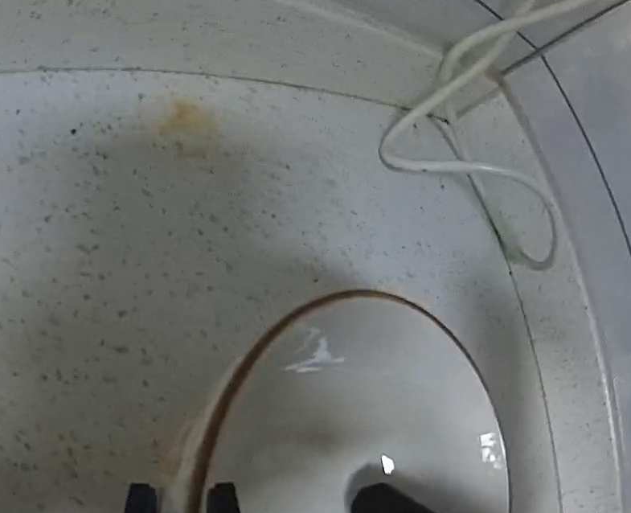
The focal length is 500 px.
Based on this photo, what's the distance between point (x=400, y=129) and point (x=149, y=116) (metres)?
I get 0.154 metres.
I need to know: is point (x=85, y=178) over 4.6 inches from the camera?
Yes
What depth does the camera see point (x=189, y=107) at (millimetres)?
Roughly 192 millimetres.
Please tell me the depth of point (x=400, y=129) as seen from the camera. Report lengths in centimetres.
28.3 centimetres.
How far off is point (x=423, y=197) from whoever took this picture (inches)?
Around 11.0 inches.
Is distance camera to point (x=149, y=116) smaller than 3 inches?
No
